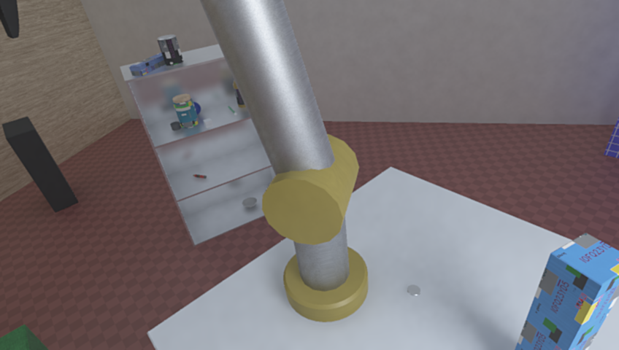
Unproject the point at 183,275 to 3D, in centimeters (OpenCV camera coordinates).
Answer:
(-59.8, 47.7, 165.2)

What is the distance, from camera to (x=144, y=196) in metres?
2.266

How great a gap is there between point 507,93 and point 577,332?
2.509 m

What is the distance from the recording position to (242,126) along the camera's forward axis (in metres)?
1.949

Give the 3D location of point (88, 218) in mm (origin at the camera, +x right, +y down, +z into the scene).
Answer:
(-1354, 266, 2133)

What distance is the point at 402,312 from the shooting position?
466 mm

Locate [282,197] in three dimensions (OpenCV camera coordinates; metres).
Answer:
(-0.028, 0.025, 0.371)

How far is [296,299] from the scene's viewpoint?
463 millimetres

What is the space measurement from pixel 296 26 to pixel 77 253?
201.6 centimetres

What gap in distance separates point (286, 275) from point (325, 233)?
5.81 inches

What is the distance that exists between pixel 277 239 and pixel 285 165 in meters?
1.466

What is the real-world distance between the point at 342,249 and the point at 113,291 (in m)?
1.580

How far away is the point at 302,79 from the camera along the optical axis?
335 mm

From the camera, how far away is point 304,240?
399 millimetres

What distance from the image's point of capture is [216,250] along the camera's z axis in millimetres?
1767

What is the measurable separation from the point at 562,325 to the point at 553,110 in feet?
8.564

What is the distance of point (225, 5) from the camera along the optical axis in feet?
0.945

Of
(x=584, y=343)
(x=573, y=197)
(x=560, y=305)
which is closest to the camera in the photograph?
(x=560, y=305)

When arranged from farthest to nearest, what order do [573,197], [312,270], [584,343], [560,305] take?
1. [573,197]
2. [312,270]
3. [584,343]
4. [560,305]

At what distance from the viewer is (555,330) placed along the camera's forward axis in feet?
1.001

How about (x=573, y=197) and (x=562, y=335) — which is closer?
(x=562, y=335)

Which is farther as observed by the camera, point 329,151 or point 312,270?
point 312,270

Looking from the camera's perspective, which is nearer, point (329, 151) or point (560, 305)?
point (560, 305)
